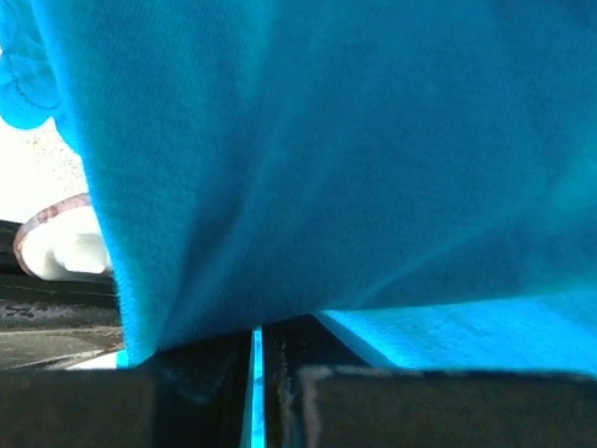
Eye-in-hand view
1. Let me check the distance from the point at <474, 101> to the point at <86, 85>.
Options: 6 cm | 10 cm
6 cm
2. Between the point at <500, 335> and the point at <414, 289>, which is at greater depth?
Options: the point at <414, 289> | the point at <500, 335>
the point at <500, 335>
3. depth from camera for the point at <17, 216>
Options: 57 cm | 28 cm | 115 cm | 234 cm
28 cm
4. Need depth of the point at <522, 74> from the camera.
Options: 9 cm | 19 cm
9 cm
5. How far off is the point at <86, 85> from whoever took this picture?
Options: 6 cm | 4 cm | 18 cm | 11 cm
6 cm
